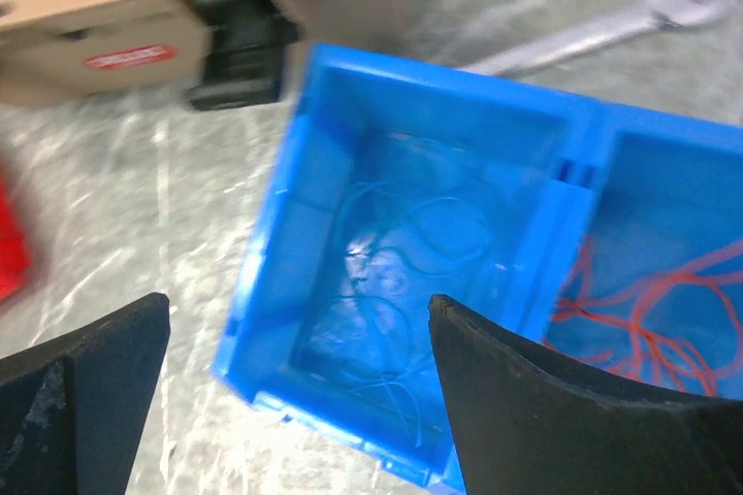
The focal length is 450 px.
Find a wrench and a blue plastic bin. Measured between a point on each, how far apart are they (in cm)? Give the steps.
Wrench: pixel (583, 40), depth ≈ 30.9 cm
Blue plastic bin: pixel (431, 196), depth ≈ 33.8 cm
Offset in the image plane ≈ 14.5 cm
Depth offset = 33.8 - 30.9 = 2.9 cm
Total distance = √(offset in the image plane² + depth offset²) = √(14.5² + 2.9²) = 14.8 cm
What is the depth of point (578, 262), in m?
0.305
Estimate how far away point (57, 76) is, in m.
0.381
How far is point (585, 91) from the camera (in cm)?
31.1
